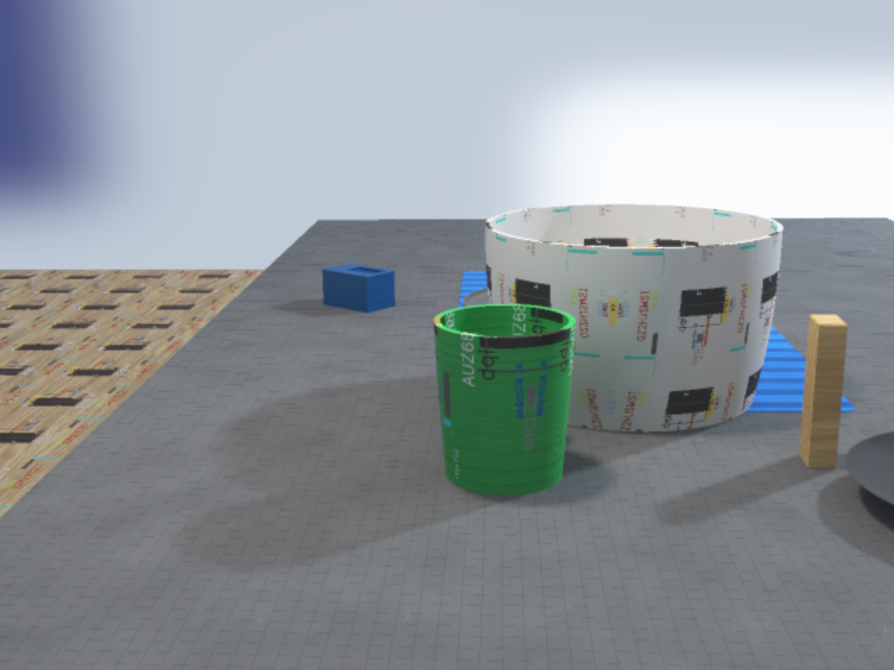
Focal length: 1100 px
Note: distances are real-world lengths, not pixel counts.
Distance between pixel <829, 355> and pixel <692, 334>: 10 centimetres
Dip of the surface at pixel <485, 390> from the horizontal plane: 86 deg
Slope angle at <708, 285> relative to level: 88 deg
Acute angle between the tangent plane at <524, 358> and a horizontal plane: 88 deg
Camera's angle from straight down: 76 deg
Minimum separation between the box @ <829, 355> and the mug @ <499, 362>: 16 centimetres
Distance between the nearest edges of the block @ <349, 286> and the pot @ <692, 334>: 26 centimetres
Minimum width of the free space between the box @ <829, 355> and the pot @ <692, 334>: 6 centimetres
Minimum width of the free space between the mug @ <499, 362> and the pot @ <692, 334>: 2 centimetres
